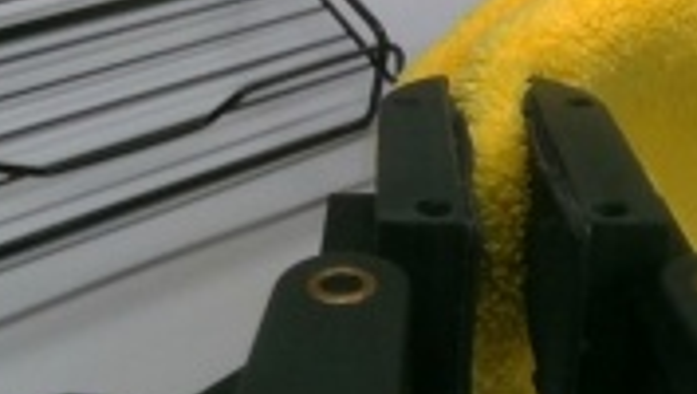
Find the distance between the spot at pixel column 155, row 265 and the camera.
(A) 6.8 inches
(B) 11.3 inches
(B)

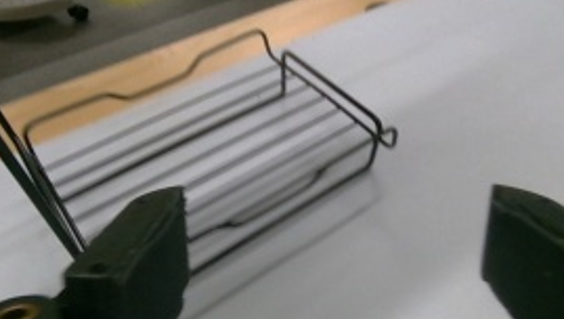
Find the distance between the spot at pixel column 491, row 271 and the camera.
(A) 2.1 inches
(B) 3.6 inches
(B)

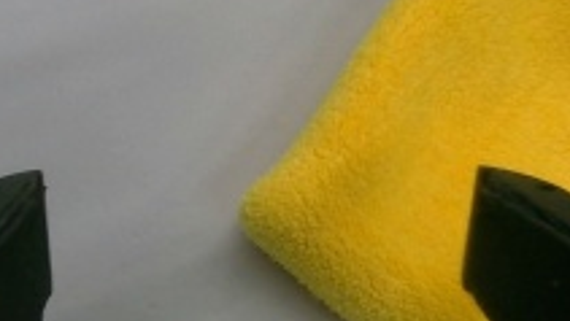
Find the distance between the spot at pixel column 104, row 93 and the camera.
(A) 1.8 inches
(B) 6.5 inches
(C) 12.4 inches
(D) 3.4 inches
(B)

